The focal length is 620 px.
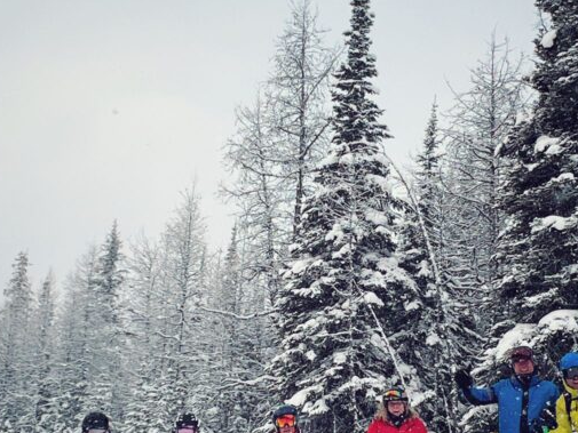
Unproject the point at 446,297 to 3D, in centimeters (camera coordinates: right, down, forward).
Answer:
(420, 216, 1628)

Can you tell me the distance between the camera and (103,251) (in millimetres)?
48268

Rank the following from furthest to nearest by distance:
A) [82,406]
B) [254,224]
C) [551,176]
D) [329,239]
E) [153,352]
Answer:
[82,406], [153,352], [254,224], [329,239], [551,176]

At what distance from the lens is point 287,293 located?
16.6m

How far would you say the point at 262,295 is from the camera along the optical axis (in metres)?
32.2

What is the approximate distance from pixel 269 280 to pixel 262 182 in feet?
11.0

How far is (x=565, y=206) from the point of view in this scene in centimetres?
1270

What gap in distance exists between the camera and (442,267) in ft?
54.7

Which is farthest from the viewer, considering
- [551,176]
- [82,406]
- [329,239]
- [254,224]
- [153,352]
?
[82,406]

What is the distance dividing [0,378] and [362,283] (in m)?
39.5

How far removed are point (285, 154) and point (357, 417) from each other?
927 centimetres

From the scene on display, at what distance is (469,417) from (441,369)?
3077mm

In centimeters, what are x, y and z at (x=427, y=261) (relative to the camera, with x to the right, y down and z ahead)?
(368, 119, 1642)

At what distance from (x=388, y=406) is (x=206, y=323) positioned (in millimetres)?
27823

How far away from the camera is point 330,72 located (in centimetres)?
2130

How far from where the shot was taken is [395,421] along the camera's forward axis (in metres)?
6.84

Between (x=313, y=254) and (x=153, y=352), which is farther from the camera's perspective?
(x=153, y=352)

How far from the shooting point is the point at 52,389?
1579 inches

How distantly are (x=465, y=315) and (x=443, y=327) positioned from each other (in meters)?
3.00

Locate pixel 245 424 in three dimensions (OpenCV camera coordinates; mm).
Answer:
(-1886, 9031, 26351)

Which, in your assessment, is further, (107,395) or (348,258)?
(107,395)

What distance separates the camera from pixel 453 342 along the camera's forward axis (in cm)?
1667

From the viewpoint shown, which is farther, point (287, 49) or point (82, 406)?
point (82, 406)
